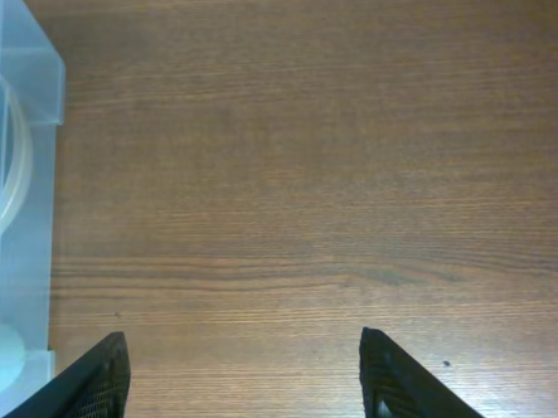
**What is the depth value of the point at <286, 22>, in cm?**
39.2

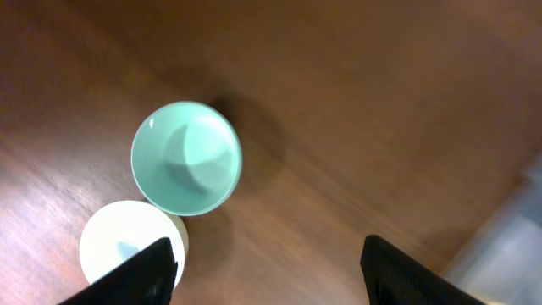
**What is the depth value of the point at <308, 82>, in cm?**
33.1

